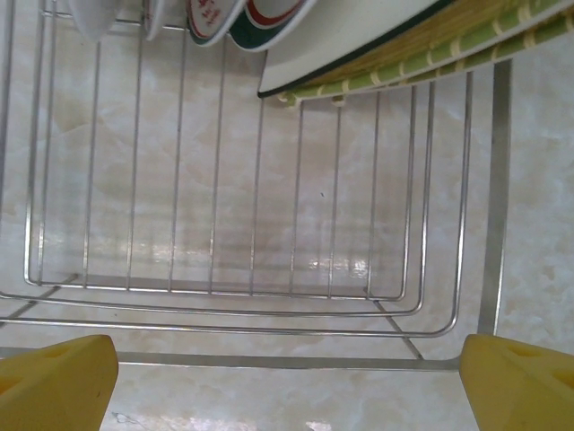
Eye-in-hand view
Need depth of the spot at pixel (30, 20) from the camera. [inches]
Around 10.7 inches.
Need depth of the spot at pixel (89, 92) from the camera. [inches]
Around 10.9 inches.
Need depth of the spot at pixel (205, 111) from the camera. [inches]
Around 11.2 inches.
Need depth of the spot at pixel (43, 75) from the camera. [inches]
Around 10.7 inches.
Need depth of the spot at pixel (559, 163) from the camera. [inches]
Around 12.3 inches.
Need depth of the spot at pixel (336, 269) from the camera. [inches]
Around 11.6 inches.
